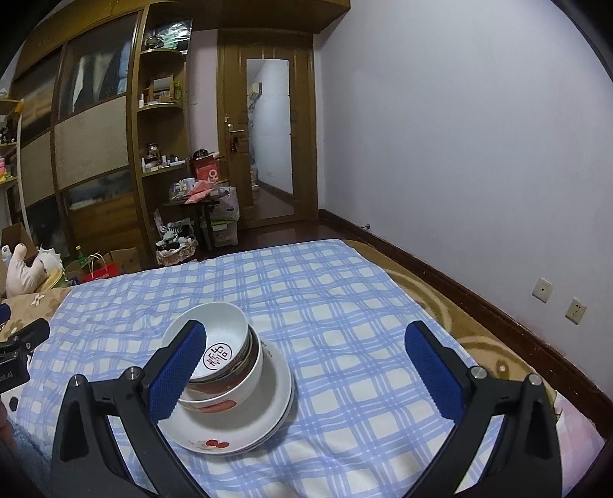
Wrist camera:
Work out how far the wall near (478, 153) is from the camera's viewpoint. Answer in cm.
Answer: 80.3 centimetres.
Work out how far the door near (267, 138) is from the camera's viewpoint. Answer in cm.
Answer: 199.4 centimetres.
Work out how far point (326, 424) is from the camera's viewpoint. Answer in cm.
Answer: 21.3 centimetres.
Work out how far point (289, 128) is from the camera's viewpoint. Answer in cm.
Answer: 202.2 centimetres.
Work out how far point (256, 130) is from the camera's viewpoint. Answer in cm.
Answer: 192.4 centimetres.
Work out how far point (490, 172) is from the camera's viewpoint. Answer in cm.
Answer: 77.8 centimetres.
